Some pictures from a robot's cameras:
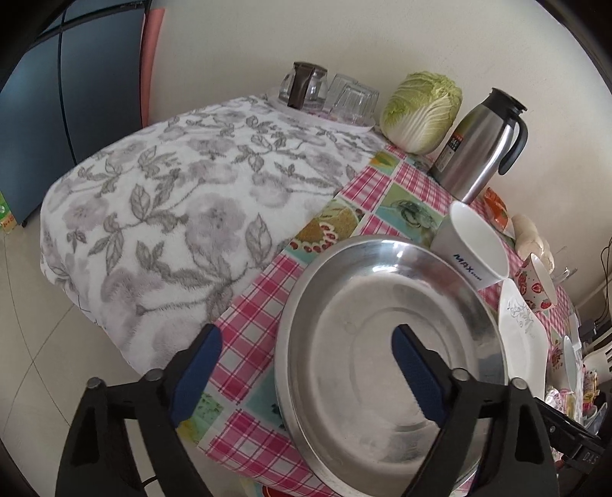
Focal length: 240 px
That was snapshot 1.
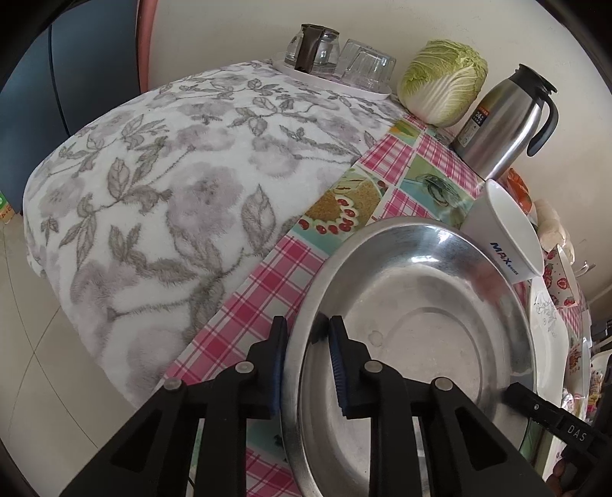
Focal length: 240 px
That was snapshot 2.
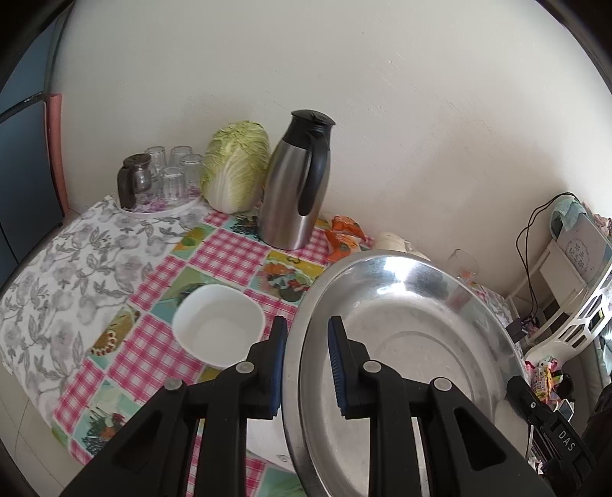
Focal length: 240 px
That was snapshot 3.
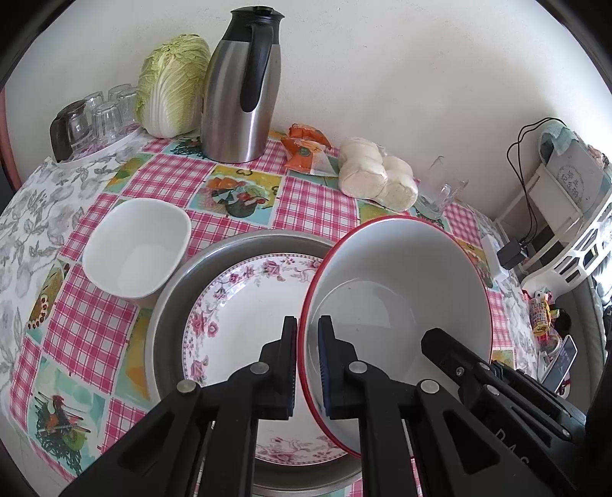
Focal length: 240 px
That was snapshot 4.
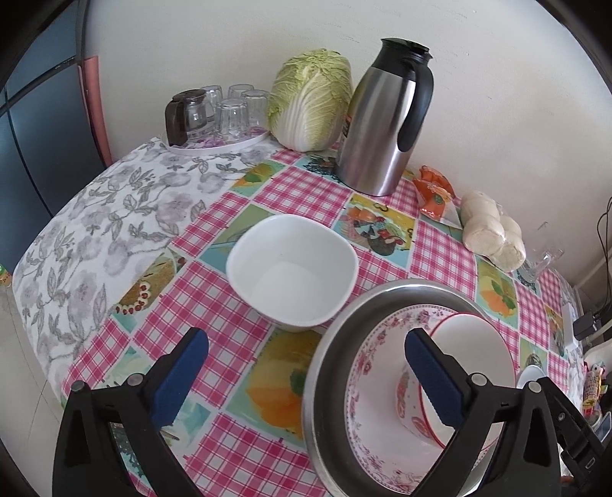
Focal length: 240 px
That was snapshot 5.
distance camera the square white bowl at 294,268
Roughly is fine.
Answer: 11 inches
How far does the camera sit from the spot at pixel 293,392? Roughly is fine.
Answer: 8 inches
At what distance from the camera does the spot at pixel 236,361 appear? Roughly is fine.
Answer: 8 inches
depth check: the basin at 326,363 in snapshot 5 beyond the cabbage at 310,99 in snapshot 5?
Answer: no
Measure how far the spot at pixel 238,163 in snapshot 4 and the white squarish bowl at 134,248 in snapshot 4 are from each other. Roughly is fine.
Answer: 9 inches
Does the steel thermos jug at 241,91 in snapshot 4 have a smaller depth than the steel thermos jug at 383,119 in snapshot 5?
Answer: yes
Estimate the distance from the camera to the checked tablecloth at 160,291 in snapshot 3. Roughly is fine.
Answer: 13 inches
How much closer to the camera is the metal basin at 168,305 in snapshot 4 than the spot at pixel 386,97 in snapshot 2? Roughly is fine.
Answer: 9 inches
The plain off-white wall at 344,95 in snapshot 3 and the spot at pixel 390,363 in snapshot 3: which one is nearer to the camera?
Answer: the spot at pixel 390,363 in snapshot 3
